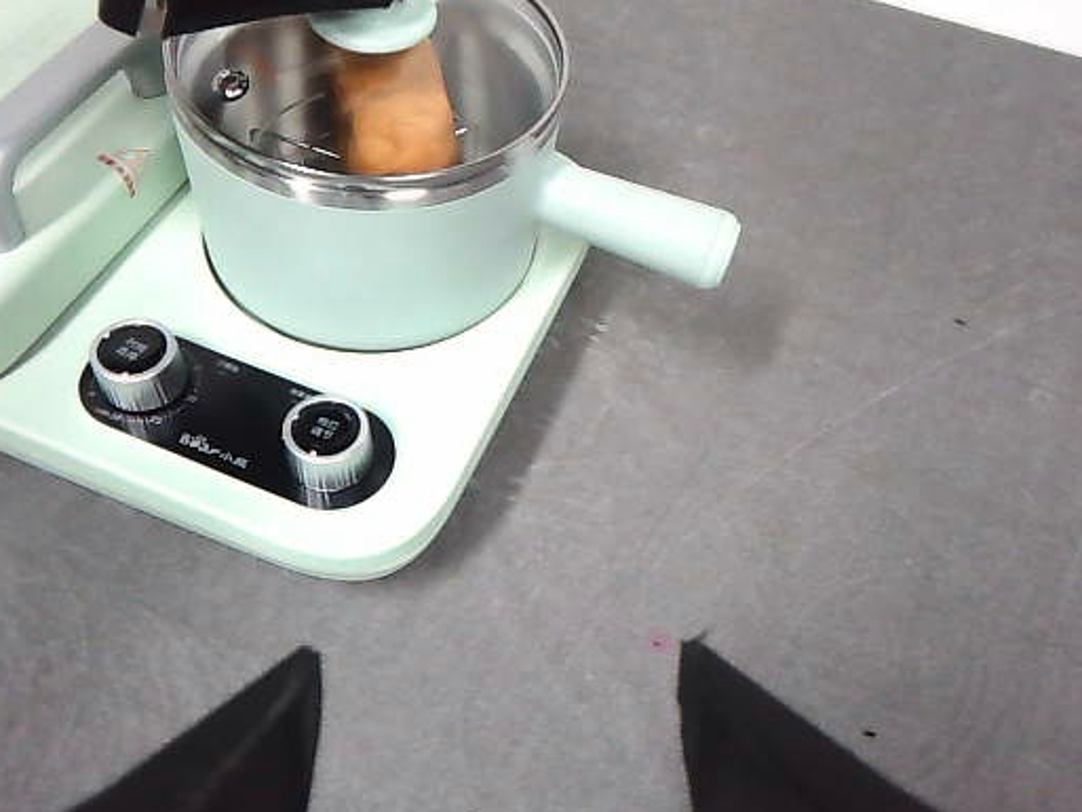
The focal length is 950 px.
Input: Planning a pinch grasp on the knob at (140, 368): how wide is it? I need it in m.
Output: Close to 0.03 m.
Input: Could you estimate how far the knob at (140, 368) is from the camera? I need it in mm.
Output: I'd estimate 368 mm.
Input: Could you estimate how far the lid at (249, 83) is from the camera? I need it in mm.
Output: Around 397 mm.
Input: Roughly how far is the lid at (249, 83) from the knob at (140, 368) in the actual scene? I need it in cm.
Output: Roughly 13 cm in a straight line.
